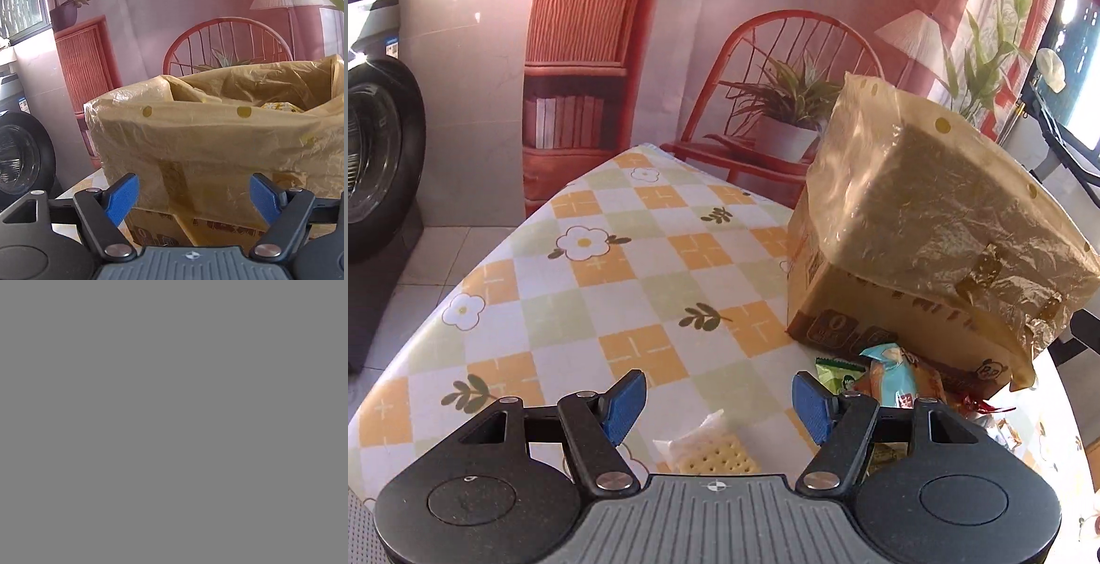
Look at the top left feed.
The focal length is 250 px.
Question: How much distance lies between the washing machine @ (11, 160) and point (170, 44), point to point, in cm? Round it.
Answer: 116 cm

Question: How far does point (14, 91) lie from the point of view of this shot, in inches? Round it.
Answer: 44 in

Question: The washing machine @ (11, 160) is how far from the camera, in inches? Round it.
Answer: 50 in

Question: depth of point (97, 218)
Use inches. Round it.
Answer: 3 in

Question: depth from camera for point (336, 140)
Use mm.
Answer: 148 mm

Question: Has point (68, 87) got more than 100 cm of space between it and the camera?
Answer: no

